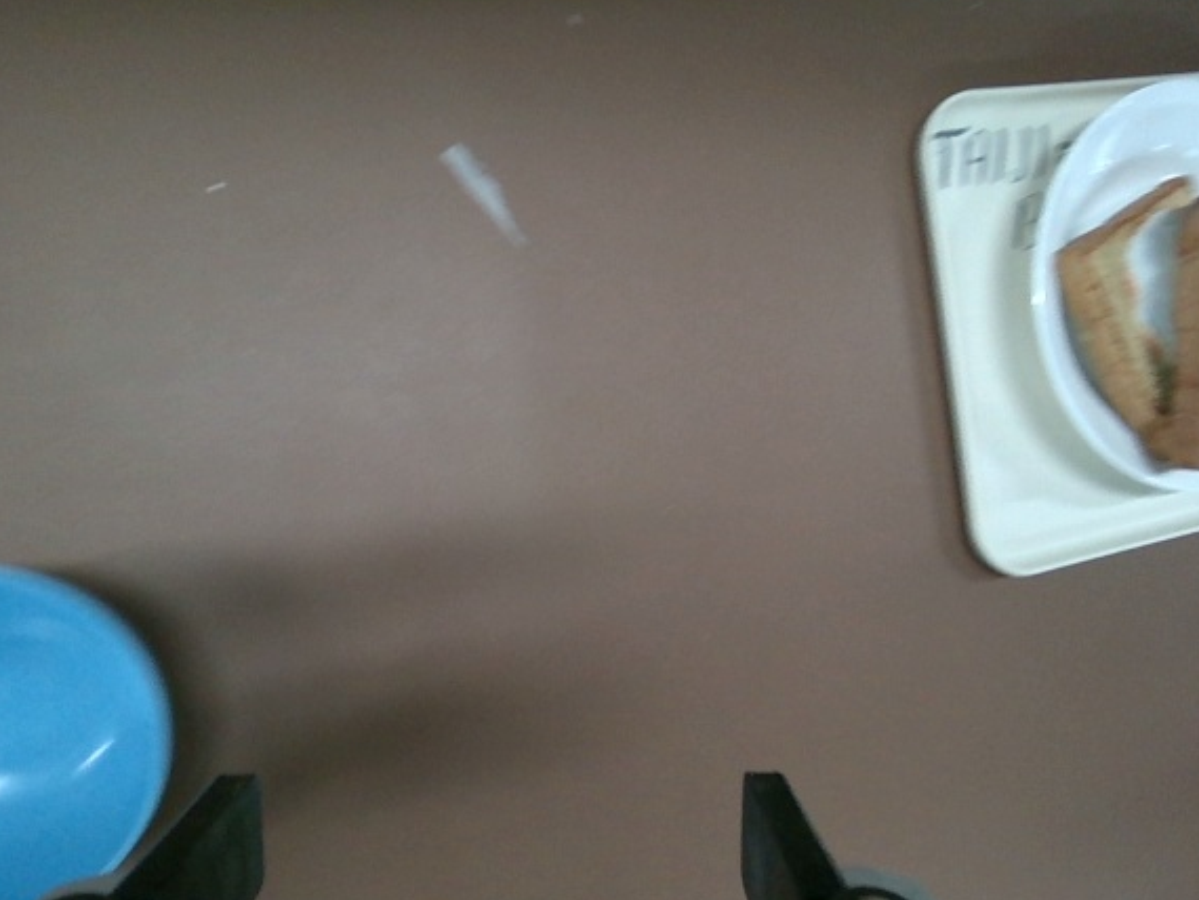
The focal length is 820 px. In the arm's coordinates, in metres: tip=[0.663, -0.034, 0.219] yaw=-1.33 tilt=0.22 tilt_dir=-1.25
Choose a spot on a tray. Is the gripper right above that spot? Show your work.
Tray: at (1050, 505)
Where the gripper would land: (431, 588)
Gap right in the picture: about 0.349 m
Gap up in the picture: about 0.020 m
Picture right, in the arm's axes = (cos(yaw), sin(yaw)) = (cos(-1.33), sin(-1.33)) = (0.238, -0.971)
Picture up, in the arm's axes = (-sin(yaw), cos(yaw)) = (0.971, 0.238)
Move = gap right * picture right + gap up * picture up = 0.349 * (0.238, -0.971) + 0.020 * (0.971, 0.238) = (0.102, -0.334) m
Goal = tip + move = (0.663, -0.034) + (0.102, -0.334) = (0.765, -0.368) m
Distance to move = sqrt(0.102^2 + (-0.334)^2) = 0.349 m
Lined up (within 0.02 m)? 0.349 >= 0.02, so no
